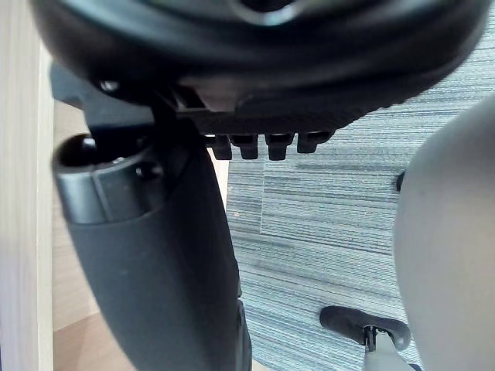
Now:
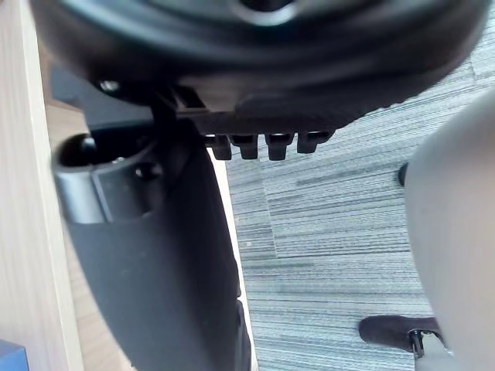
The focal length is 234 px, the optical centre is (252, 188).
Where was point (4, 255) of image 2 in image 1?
out of view
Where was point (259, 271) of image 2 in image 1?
[240, 242]
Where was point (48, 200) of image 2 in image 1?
[47, 117]
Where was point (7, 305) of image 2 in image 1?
out of view
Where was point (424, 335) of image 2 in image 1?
[378, 333]
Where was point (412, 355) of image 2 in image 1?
[363, 348]
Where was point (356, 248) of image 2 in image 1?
[338, 241]
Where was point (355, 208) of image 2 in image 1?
[347, 203]
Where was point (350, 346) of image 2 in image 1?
[308, 328]
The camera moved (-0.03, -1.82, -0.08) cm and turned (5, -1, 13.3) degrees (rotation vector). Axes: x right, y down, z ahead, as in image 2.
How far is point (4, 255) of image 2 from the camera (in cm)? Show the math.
In image 1: out of view, so can't triangulate
Depth ≈ 33.4 cm
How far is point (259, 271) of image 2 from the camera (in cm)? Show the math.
In image 1: (240, 242)
Lens distortion: small
Without the rotation = (240, 242) rotated by (-5, 1, -13.3) degrees = (259, 265)
Shift in y = 265 − 271 = -6 px, too small to triangulate
Depth ≈ 67.2 cm
